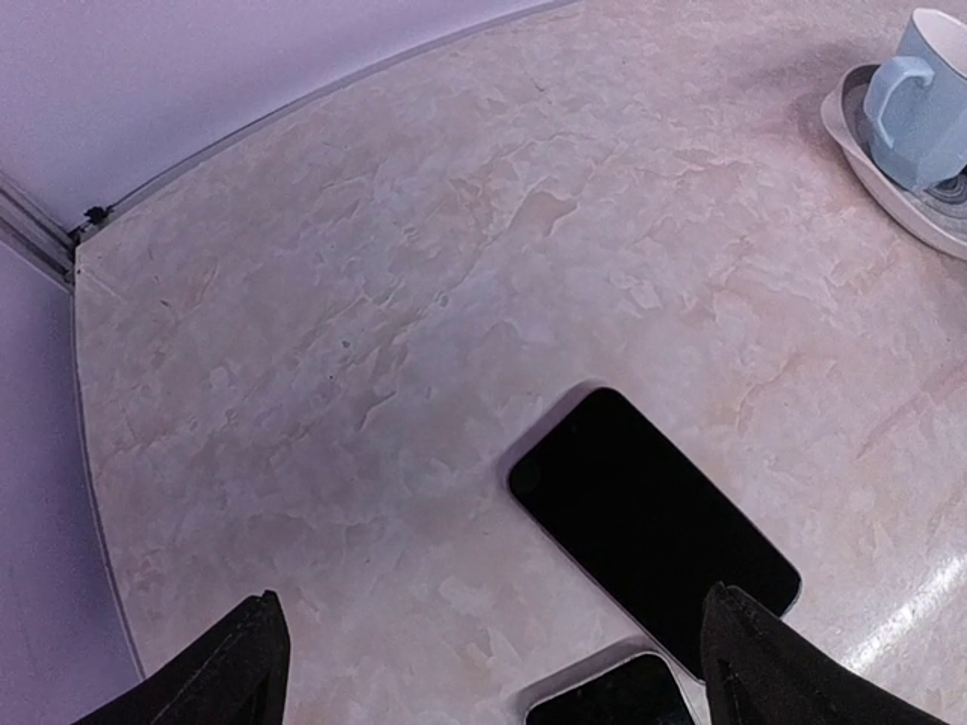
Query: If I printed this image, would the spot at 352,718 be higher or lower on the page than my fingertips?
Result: Lower
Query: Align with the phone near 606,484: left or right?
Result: right
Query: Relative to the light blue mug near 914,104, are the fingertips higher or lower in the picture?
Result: Lower
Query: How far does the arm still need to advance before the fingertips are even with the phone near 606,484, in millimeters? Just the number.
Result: 125
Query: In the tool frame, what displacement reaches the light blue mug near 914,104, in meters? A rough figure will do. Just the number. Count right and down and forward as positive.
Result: 0.25, -0.13, 0.20
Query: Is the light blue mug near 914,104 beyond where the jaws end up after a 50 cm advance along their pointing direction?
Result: No
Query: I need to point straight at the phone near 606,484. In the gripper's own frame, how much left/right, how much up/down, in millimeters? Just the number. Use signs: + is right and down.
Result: 55, 66
